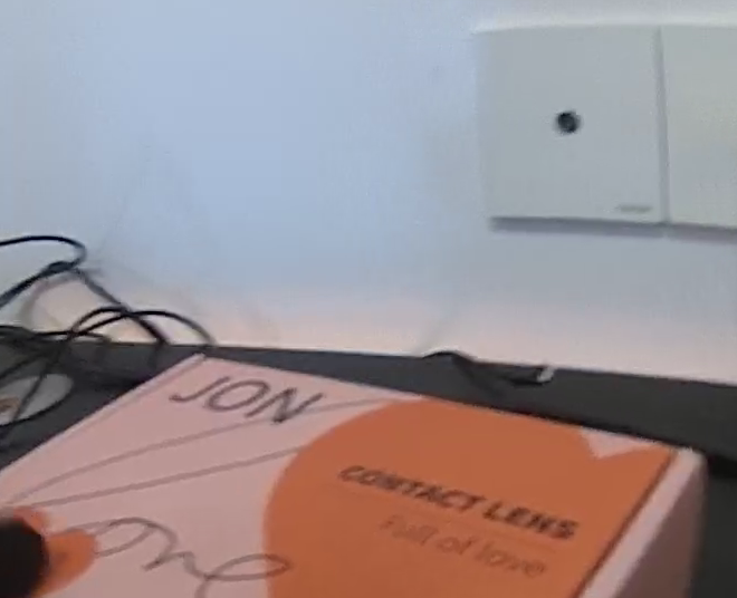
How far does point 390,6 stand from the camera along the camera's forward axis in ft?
1.257

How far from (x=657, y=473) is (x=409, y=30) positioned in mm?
280

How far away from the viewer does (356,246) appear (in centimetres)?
43.1

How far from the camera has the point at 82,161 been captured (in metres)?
0.503

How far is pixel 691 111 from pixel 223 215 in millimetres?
258

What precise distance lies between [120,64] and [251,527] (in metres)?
0.379

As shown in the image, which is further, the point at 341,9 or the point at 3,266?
the point at 3,266

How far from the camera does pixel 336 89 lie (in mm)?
410

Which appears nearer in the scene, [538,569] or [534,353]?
[538,569]

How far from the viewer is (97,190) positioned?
0.505m

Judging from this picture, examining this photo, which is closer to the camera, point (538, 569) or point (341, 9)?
point (538, 569)

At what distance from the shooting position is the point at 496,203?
385mm

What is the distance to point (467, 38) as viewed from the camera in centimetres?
37.1

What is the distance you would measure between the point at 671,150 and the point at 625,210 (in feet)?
0.115

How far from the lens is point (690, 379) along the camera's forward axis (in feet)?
1.145

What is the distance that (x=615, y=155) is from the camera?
13.80 inches

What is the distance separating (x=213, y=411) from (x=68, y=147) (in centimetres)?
35.3

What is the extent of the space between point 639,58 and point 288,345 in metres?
0.249

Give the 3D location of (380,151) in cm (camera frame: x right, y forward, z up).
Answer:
(0.6, 41.0, 7.4)

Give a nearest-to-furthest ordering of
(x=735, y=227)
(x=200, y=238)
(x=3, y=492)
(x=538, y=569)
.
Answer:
1. (x=538, y=569)
2. (x=3, y=492)
3. (x=735, y=227)
4. (x=200, y=238)

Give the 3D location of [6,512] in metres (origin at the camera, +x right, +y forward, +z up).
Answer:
(-0.093, 0.193, -0.051)

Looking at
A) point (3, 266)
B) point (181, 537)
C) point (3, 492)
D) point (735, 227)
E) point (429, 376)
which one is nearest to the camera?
point (181, 537)

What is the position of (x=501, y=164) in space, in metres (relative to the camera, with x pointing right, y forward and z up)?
(0.061, 0.378, 0.063)
